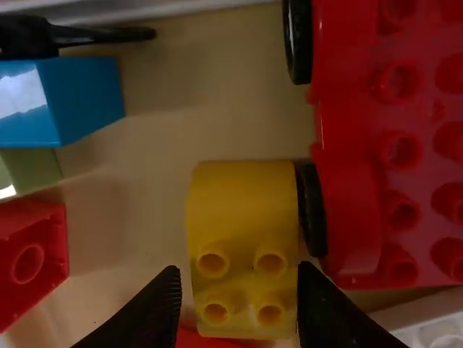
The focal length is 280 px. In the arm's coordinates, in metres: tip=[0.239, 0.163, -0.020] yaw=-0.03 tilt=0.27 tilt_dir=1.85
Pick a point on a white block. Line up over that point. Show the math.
White block: at (434, 330)
Spot straight below the gripper: (239, 279)
Error right in the image ≈ 0.063 m
Error up in the image ≈ -0.014 m
Image right, in the arm's axes = (cos(yaw), sin(yaw)) = (cos(-0.03), sin(-0.03)) = (1.000, -0.030)
Image up, in the arm's axes = (-sin(yaw), cos(yaw)) = (0.030, 1.000)
Move = error right * image right + error up * image up = 0.063 * (1.000, -0.030) + (-0.014) * (0.030, 1.000) = (0.063, -0.016) m
Target = tip + move = (0.239, 0.163) + (0.063, -0.016) = (0.302, 0.147) m
Distance to move = sqrt(0.063^2 + (-0.016)^2) = 0.065 m
Lined up before moving (within 0.02 m)? 0.065 >= 0.02, so no
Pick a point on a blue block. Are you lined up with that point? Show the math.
Blue block: at (82, 98)
Spot straight below the gripper: (239, 279)
Error right in the image ≈ -0.040 m
Error up in the image ≈ 0.059 m
Image right, in the arm's axes = (cos(yaw), sin(yaw)) = (cos(-0.03), sin(-0.03)) = (1.000, -0.030)
Image up, in the arm's axes = (-sin(yaw), cos(yaw)) = (0.030, 1.000)
Move = error right * image right + error up * image up = -0.040 * (1.000, -0.030) + 0.059 * (0.030, 1.000) = (-0.038, 0.060) m
Target = tip + move = (0.239, 0.163) + (-0.038, 0.060) = (0.201, 0.223) m
Distance to move = sqrt((-0.038)^2 + 0.060^2) = 0.071 m
Lined up (within 0.02 m)? 0.071 >= 0.02, so no
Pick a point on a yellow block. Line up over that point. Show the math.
Yellow block: at (241, 218)
Spot straight below the gripper: (239, 279)
Error right in the image ≈ 0.002 m
Error up in the image ≈ 0.026 m
Image right, in the arm's axes = (cos(yaw), sin(yaw)) = (cos(-0.03), sin(-0.03)) = (1.000, -0.030)
Image up, in the arm's axes = (-sin(yaw), cos(yaw)) = (0.030, 1.000)
Move = error right * image right + error up * image up = 0.002 * (1.000, -0.030) + 0.026 * (0.030, 1.000) = (0.003, 0.026) m
Target = tip + move = (0.239, 0.163) + (0.003, 0.026) = (0.242, 0.189) m
Distance to move = sqrt(0.003^2 + 0.026^2) = 0.026 m
Lined up before moving (within 0.02 m)? 0.026 >= 0.02, so no
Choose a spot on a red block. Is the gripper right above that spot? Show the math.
Red block: at (28, 262)
Spot straight below the gripper: (239, 279)
Error right in the image ≈ -0.073 m
Error up in the image ≈ 0.005 m
Image right, in the arm's axes = (cos(yaw), sin(yaw)) = (cos(-0.03), sin(-0.03)) = (1.000, -0.030)
Image up, in the arm's axes = (-sin(yaw), cos(yaw)) = (0.030, 1.000)
Move = error right * image right + error up * image up = -0.073 * (1.000, -0.030) + 0.005 * (0.030, 1.000) = (-0.073, 0.007) m
Target = tip + move = (0.239, 0.163) + (-0.073, 0.007) = (0.166, 0.170) m
Distance to move = sqrt((-0.073)^2 + 0.007^2) = 0.073 m
Lined up (within 0.02 m)? 0.073 >= 0.02, so no
